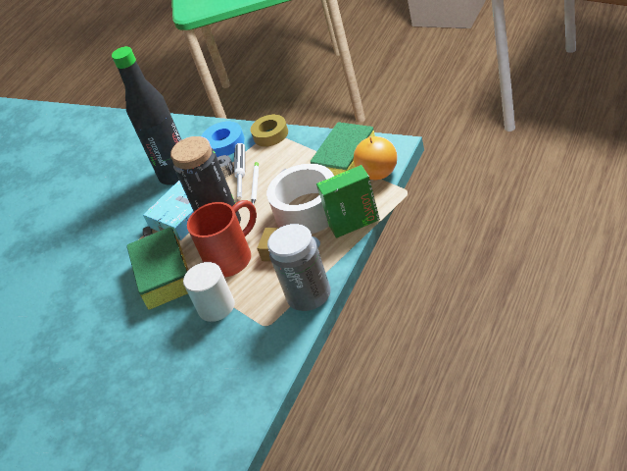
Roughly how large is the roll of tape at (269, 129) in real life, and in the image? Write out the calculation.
Actual size ~ 5.8 cm
Edges: (252, 136), (286, 124)
Size in the image = sqrt((286 - 252)**2 + (136 - 124)**2) = 36 px
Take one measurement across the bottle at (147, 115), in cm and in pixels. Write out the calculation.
Actual size ~ 5.9 cm
Edges: (131, 123), (167, 106)
Size in the image = sqrt((167 - 131)**2 + (123 - 106)**2) = 40 px
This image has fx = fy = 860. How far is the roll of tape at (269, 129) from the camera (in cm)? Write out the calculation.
Distance = focal length * actual size / size in the image = 860 * 5.8 / 36 = 138.6 cm
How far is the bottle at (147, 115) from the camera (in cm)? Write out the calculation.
Distance = focal length * actual size / size in the image = 860 * 5.9 / 40 = 126.8 cm
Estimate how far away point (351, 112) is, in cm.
254.6
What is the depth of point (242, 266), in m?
1.202
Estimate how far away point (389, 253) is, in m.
2.100
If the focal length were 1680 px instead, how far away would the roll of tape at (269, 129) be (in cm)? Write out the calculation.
Distance = focal length * actual size / size in the image = 1680 * 5.8 / 36 = 270.7 cm
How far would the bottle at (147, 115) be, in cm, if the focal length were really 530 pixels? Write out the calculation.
Distance = focal length * actual size / size in the image = 530 * 5.9 / 40 = 78.2 cm
